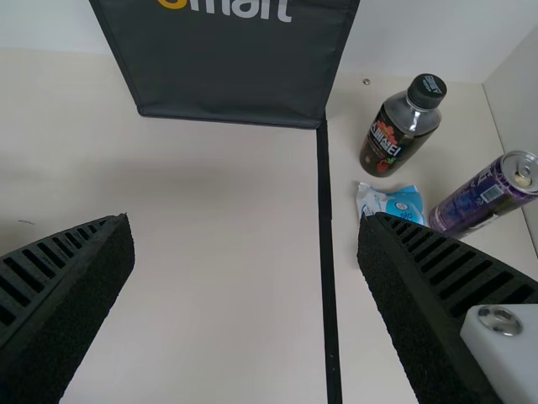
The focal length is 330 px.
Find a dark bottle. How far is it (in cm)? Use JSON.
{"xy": [395, 135], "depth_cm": 41.8}
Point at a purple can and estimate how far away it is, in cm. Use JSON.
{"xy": [479, 200], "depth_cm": 38.8}
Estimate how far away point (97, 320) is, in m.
0.089
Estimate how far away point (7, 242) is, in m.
0.423
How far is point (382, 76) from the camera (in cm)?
60.2
